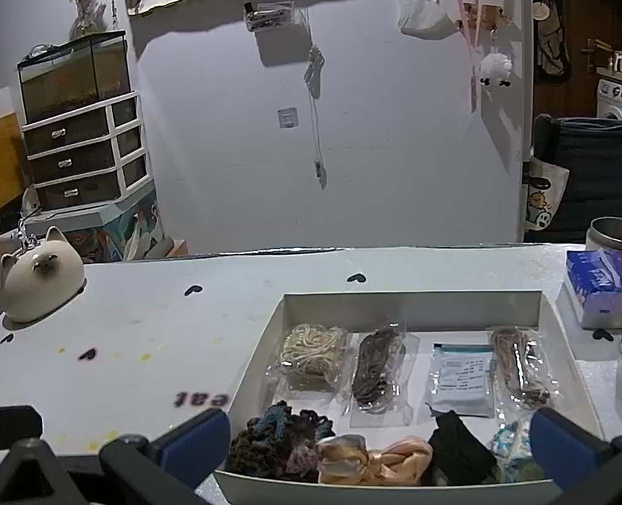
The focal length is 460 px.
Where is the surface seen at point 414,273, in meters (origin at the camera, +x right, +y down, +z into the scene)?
(0.155, 0.031, 0.681)

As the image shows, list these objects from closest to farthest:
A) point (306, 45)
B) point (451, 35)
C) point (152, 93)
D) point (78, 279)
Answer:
point (78, 279)
point (451, 35)
point (306, 45)
point (152, 93)

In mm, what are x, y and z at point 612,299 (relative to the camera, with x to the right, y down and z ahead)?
(363, 50, 472)

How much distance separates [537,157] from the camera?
129.2 centimetres

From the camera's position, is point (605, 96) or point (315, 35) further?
point (605, 96)

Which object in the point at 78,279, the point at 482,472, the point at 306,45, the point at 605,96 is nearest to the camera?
the point at 482,472

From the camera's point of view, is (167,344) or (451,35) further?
(451,35)

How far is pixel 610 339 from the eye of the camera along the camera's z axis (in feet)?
1.55

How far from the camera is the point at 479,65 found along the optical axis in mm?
1118

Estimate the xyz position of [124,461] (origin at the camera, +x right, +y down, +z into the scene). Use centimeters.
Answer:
(-3.6, 3.8, 7.6)

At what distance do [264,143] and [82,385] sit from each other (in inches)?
38.46

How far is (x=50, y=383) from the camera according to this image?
0.55 metres

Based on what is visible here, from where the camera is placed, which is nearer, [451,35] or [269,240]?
[451,35]

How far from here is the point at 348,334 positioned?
0.56 m

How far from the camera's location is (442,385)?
45.5 cm

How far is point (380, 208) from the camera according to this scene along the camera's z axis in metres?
1.39

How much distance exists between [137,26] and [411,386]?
133.1 cm

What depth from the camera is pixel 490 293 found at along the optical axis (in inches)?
20.47

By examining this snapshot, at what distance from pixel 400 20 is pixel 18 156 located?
4.579ft

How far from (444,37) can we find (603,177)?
2.213 feet

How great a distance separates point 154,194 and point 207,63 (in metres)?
0.47

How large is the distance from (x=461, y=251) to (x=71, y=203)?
1143 millimetres

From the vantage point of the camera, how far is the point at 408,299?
1.789 feet
